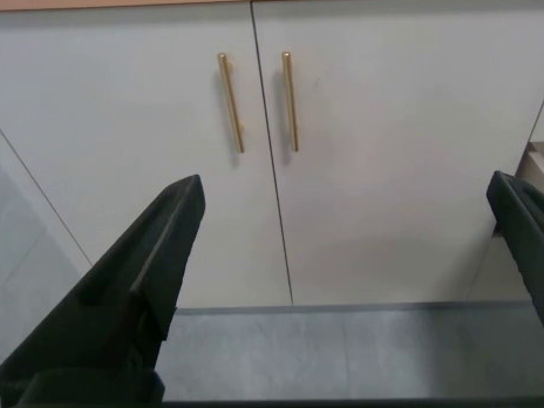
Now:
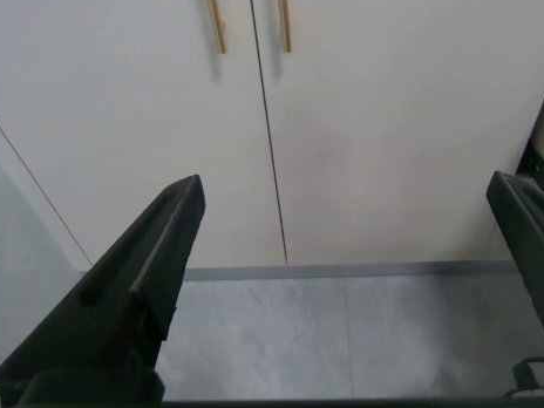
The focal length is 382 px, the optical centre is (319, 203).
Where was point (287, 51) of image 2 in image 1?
[295, 149]
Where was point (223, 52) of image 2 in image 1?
[241, 151]
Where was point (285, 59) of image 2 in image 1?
[293, 153]
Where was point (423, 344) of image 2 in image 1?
[414, 375]
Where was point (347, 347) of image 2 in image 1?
[346, 378]
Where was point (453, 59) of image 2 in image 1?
[436, 150]
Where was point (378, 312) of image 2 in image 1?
[374, 345]
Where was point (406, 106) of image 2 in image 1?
[396, 184]
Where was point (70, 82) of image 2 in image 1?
[110, 168]
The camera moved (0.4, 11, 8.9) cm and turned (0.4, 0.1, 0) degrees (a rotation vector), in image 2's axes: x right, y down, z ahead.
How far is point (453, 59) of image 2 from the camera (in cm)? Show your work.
In image 1: (436, 150)
Lens distortion: small
Corrected for the turn = (436, 150) rotated by (-0.4, -0.1, 0) degrees = (435, 153)
Shift in y = 153 - 59 = 94 px
Pixels from centre = 153 - 203 = -50 px
Depth = (focal length · move down - pixels from centre · move ahead) / shift = (382 · 11 - (-50) · 8.9) / 94 = (4202 - (-445)) / 94 = 4647 / 94 = 49.4 cm
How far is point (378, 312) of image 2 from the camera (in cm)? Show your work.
In image 1: (374, 345)
Lens distortion: small
Corrected for the turn = (374, 345) rotated by (-0.4, -0.1, 0) degrees = (373, 348)
Shift in y = 348 - 312 = 36 px
Pixels from centre = 348 - 203 = 145 px
Depth = (focal length · move down - pixels from centre · move ahead) / shift = (382 · 11 - 145 · 8.9) / 36 = (4202 - 1290.5) / 36 = 2911.5 / 36 = 80.9 cm
